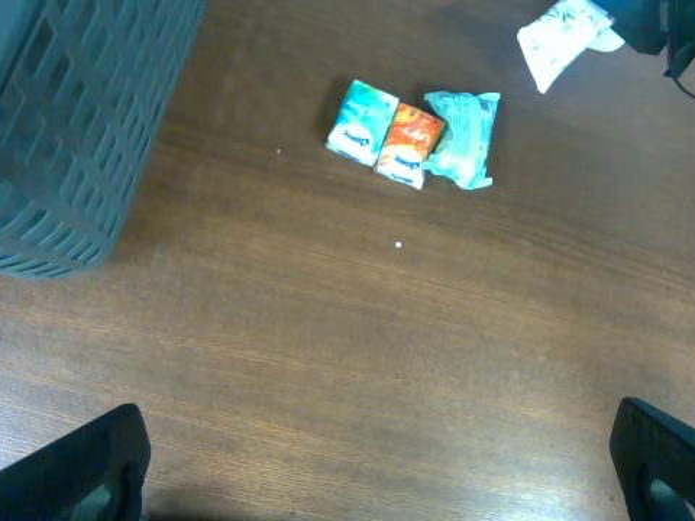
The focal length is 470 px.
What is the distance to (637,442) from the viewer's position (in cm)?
8.2

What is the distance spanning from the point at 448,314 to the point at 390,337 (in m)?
0.063

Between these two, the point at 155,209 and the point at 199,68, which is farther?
the point at 199,68

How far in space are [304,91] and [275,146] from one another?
0.071 m

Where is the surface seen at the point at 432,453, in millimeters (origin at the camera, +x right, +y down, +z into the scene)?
(79, 179, 429)

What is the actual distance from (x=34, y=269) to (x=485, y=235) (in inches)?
15.54

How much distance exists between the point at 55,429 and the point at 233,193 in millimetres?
248

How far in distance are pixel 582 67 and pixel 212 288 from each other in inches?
19.81

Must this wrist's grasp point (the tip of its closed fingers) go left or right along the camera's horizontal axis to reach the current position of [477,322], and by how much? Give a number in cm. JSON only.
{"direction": "right", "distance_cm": 12.4}

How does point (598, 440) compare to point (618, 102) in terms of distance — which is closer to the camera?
point (598, 440)

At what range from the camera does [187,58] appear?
48.7cm

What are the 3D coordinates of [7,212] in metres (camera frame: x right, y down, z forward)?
(-0.182, -0.026, 0.265)

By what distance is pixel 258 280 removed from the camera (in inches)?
17.56

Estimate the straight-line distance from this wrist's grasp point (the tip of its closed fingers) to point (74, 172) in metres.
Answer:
0.297

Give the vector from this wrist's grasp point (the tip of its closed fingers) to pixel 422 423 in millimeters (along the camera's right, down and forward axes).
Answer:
(63, 118, 339)

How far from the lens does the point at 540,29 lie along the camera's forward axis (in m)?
0.447

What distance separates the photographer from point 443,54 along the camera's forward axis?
53.2 cm

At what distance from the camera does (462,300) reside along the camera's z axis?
0.466 metres

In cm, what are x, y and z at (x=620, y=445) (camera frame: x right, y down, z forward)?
(5.5, 3.7, 9.0)

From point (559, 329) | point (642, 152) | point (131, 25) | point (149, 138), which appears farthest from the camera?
point (642, 152)

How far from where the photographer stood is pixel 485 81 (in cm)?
53.1

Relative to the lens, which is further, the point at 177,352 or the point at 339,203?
the point at 339,203

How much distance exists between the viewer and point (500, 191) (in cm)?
50.0

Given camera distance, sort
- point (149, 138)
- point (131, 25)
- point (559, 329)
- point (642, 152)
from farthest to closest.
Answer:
point (642, 152) → point (559, 329) → point (149, 138) → point (131, 25)

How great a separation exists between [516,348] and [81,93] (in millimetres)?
415

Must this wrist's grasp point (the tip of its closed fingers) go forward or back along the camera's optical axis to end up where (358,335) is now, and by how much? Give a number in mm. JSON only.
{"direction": "forward", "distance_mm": 351}

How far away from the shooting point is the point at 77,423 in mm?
401
